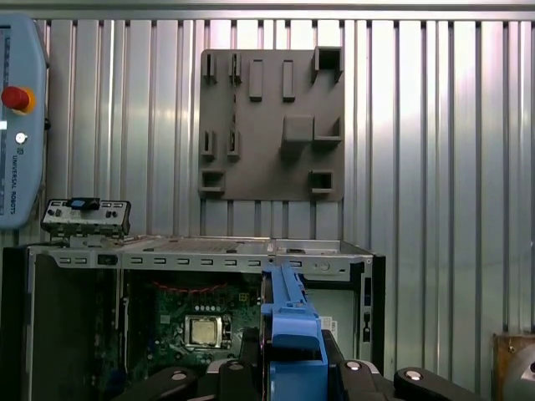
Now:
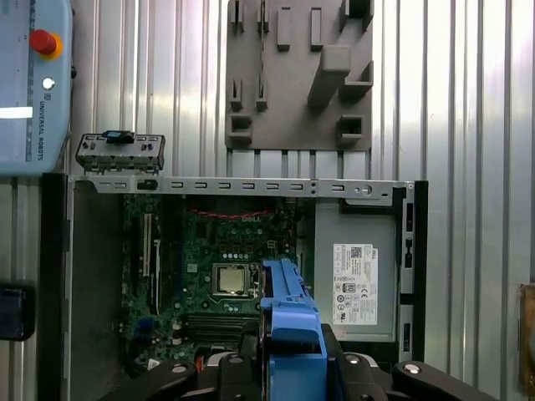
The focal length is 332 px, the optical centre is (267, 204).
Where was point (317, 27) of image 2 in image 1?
[288, 80]
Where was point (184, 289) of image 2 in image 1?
[156, 341]
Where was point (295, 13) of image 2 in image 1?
[267, 65]
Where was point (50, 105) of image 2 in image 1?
[23, 159]
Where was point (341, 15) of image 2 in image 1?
[312, 68]
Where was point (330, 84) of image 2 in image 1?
[296, 146]
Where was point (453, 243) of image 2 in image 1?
[426, 292]
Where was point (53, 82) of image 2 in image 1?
[25, 136]
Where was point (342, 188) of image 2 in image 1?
[299, 264]
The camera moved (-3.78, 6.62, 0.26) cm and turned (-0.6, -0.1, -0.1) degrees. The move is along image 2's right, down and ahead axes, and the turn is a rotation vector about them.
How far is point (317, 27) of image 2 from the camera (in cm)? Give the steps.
Same point in image 1: (288, 80)
Lens distortion: small
Corrected for the turn = (288, 80) rotated by (0.6, 0.1, 0.1) degrees = (289, 76)
Parallax in y = 76 - 27 = 49 px
Pixels from centre = 76 - 204 = -128 px
Depth = (focal length * move down - pixels from centre * move ahead) / parallax = (332 * 6.62 - (-128) * 0.26) / 49 = (2197.84 - (-33.28)) / 49 = 2231.12 / 49 = 45.5 cm
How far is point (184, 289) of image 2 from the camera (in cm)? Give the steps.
Same point in image 1: (156, 341)
Lens distortion: small
Corrected for the turn = (156, 341) rotated by (0.6, 0.1, 0.1) degrees = (157, 337)
Parallax in y = 337 - 289 = 48 px
Pixels from centre = 337 - 204 = 133 px
Depth = (focal length * move down - pixels from centre * move ahead) / parallax = (332 * 6.62 - 133 * 0.26) / 48 = (2197.84 - 34.58) / 48 = 2163.26 / 48 = 45.1 cm
